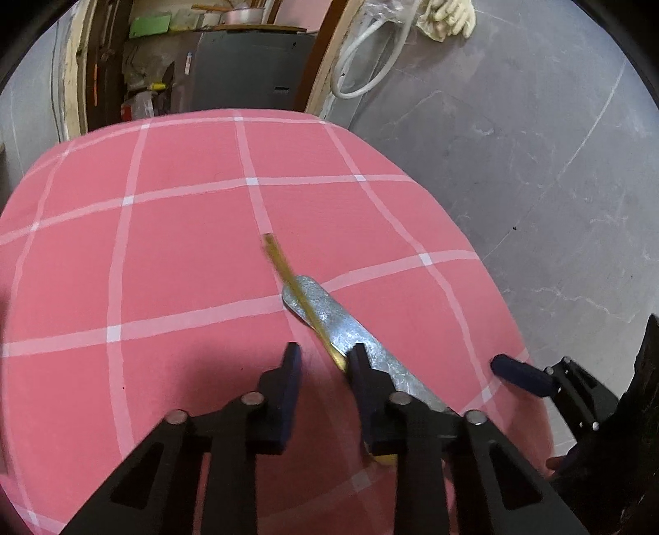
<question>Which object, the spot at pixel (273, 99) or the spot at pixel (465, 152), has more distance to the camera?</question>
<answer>the spot at pixel (273, 99)</answer>
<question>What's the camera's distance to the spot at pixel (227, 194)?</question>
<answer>0.171 m</answer>
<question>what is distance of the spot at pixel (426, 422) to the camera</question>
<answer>0.065 m</answer>
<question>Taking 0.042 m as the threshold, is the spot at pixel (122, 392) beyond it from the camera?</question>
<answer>yes</answer>
